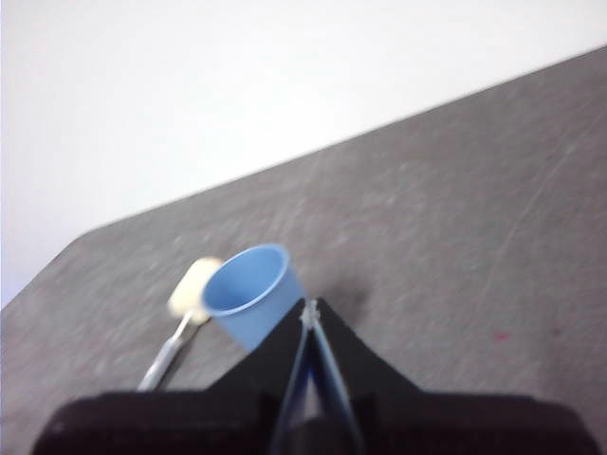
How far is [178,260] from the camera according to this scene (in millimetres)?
696

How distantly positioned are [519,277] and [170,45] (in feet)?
2.241

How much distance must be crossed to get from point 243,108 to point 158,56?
0.171m

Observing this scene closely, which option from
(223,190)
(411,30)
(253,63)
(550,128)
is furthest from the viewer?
(223,190)

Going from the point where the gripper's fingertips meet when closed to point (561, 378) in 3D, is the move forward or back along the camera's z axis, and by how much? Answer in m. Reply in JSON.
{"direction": "forward", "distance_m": 0.148}

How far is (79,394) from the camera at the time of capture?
20.03 inches

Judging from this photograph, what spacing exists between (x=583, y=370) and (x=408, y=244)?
0.699ft

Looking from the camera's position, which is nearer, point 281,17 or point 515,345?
point 515,345

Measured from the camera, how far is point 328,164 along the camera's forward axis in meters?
0.744

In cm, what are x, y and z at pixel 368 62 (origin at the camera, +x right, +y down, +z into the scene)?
(9.6, -27.6, 72.0)

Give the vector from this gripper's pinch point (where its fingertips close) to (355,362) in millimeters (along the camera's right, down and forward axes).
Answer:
(9, 3, -44)

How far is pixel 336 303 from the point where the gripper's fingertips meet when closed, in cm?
31.2

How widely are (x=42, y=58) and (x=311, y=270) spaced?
2.292 ft

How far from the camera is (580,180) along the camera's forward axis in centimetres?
42.5

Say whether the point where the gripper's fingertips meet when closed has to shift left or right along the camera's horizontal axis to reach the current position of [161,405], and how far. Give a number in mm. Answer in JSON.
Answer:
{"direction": "left", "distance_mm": 19}

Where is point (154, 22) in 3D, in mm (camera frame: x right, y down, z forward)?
(-270, -351, 739)

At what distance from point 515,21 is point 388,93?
0.214 m

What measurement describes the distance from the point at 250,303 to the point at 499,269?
22.1 centimetres

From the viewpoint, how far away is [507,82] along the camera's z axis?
27.01 inches

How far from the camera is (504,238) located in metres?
0.409

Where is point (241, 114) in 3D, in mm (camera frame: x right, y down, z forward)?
(-133, -214, 815)

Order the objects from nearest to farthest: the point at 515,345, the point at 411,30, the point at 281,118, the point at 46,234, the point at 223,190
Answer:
1. the point at 515,345
2. the point at 411,30
3. the point at 281,118
4. the point at 223,190
5. the point at 46,234

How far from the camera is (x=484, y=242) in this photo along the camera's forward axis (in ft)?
1.365

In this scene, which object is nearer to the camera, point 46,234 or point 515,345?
point 515,345

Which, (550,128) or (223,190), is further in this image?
(223,190)

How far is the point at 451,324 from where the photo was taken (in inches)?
14.00

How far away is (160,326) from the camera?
0.552 metres
